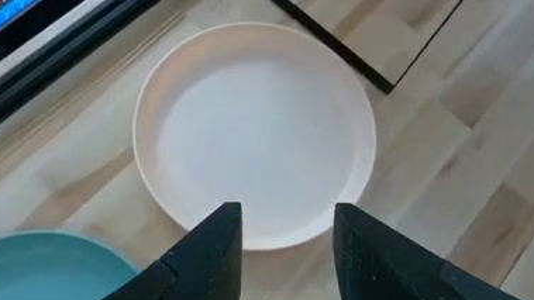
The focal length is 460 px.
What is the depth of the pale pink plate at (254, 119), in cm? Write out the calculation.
Physical size ≈ 18.6 cm
Opposite edges: (140, 95), (369, 173)
Apparent size = √((369 - 140)² + (173 - 95)²) = 242 px
Distance = focal length × physical size / apparent size = 460 × 18.6 / 242 = 35.4 cm
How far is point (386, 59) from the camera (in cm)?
40.5
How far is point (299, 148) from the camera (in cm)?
36.6
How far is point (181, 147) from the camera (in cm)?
35.9
